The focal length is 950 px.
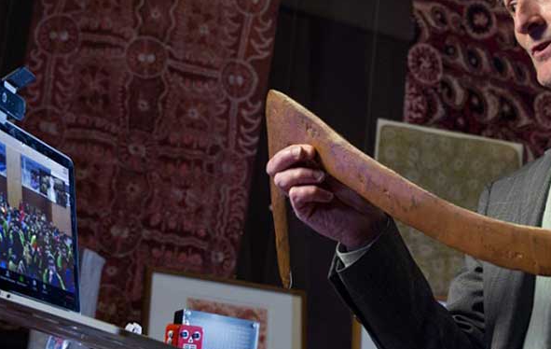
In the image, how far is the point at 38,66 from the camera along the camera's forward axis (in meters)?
4.27

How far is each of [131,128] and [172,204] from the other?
396 millimetres

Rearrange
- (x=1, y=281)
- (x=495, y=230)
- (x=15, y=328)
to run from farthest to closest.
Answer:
(x=15, y=328), (x=1, y=281), (x=495, y=230)

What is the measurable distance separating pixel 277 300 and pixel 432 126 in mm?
1307

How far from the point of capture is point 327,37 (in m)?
5.02

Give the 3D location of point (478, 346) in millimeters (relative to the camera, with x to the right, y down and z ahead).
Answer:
(351, 297, 1624)

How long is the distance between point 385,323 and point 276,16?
354cm

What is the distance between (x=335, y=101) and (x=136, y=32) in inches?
43.6

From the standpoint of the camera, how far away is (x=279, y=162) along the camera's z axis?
1.27 m

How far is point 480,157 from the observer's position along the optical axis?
4991 millimetres

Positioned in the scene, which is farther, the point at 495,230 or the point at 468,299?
the point at 468,299

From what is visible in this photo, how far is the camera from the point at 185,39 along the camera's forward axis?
458 centimetres

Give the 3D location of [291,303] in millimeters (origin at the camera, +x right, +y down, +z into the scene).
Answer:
(76, 609, 4477)

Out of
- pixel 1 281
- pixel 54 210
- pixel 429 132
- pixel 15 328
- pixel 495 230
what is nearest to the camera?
pixel 495 230

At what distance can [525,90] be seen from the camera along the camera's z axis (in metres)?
5.32

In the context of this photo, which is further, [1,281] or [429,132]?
[429,132]

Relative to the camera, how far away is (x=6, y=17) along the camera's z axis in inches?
174

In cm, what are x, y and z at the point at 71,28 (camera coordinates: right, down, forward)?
(-93, -66, 437)

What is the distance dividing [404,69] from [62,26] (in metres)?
1.82

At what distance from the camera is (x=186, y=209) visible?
4.38 metres

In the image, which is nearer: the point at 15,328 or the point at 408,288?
the point at 408,288

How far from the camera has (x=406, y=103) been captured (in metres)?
5.01

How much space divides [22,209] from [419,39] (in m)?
3.77
